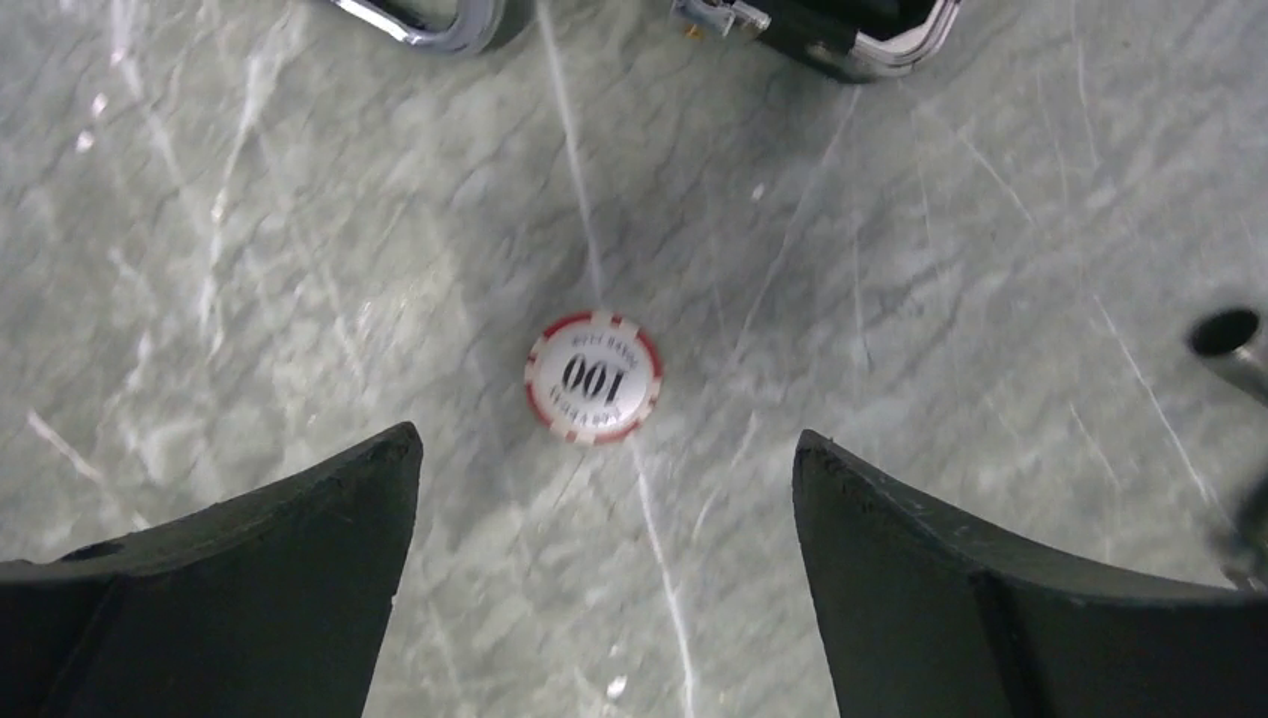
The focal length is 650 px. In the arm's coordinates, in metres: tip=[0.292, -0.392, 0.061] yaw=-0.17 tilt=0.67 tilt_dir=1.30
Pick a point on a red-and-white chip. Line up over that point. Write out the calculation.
Red-and-white chip: at (592, 370)
Going straight down, the gripper lands at: (600, 388)
Gap right in the picture ≈ -0.003 m
Gap up in the picture ≈ 0.006 m
Picture right, in the arm's axes = (cos(yaw), sin(yaw)) = (cos(-0.17), sin(-0.17)) = (0.986, -0.169)
Picture up, in the arm's axes = (-sin(yaw), cos(yaw)) = (0.169, 0.986)
Move = gap right · picture right + gap up · picture up = -0.003 · (0.986, -0.169) + 0.006 · (0.169, 0.986) = (-0.002, 0.006) m
New position = tip + move = (0.292, -0.392) + (-0.002, 0.006) = (0.290, -0.386) m
Length of the move = √((-0.002)² + 0.006²) = 0.006 m
Lined up to begin with (within 0.02 m)? 0.006 < 0.02, so yes
